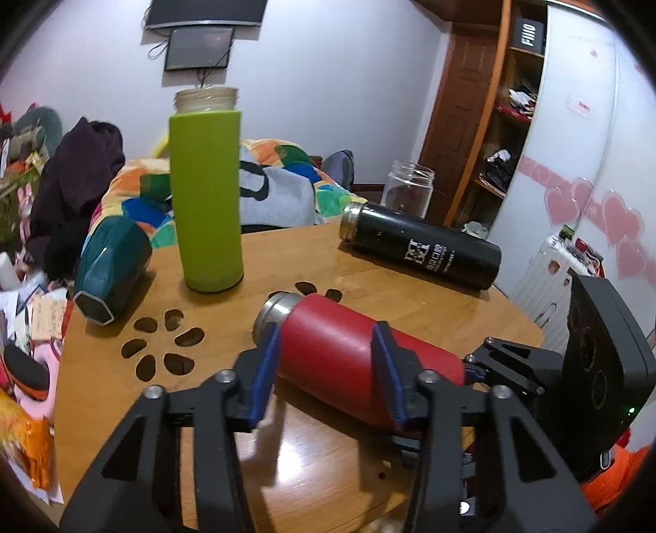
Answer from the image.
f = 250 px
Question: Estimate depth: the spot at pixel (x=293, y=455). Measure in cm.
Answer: Depth: 11.9cm.

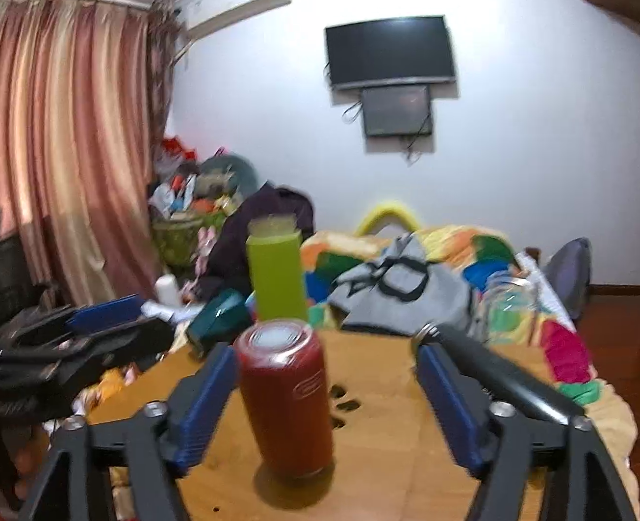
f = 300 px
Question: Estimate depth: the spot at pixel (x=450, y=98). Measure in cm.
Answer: Depth: 145.1cm.

